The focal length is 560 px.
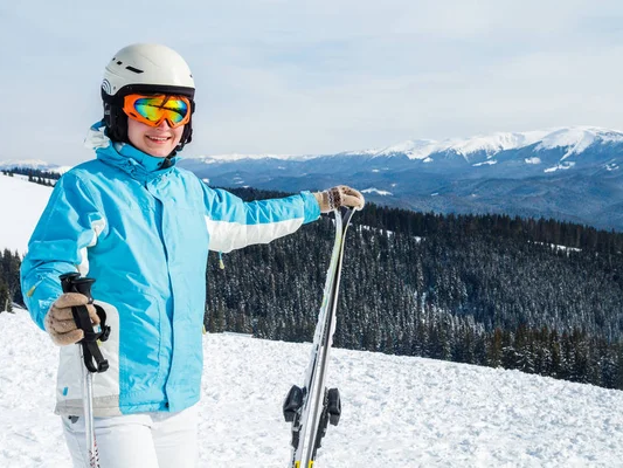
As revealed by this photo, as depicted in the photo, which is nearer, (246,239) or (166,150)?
(166,150)

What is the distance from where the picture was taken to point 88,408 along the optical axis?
7.37ft

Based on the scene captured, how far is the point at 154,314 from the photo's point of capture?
7.96 feet

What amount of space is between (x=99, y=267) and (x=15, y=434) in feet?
20.3

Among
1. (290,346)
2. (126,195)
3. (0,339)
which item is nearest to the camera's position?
(126,195)

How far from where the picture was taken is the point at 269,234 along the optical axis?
10.9ft

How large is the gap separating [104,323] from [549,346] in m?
49.9

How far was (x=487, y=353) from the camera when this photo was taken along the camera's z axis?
52.7m

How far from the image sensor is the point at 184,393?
2.60 metres

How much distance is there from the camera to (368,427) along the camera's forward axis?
9.20 m

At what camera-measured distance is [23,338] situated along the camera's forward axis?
48.2ft

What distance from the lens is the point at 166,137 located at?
2648 millimetres

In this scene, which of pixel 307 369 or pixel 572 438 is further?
pixel 572 438

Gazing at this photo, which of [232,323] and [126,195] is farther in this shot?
[232,323]

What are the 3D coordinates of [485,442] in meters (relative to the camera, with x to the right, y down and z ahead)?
(2.74, 3.28, 8.89)

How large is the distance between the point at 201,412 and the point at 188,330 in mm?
7363

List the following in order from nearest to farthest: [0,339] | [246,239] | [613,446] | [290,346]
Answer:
[246,239] → [613,446] → [0,339] → [290,346]

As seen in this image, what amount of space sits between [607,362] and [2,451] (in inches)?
2170

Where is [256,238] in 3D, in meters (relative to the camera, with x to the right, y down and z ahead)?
(-0.32, 0.02, 3.27)

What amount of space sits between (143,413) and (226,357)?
12.5 metres

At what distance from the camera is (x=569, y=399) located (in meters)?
12.8

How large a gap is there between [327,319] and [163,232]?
1.53m

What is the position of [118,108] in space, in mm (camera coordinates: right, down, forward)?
(-899, -585, 2600)
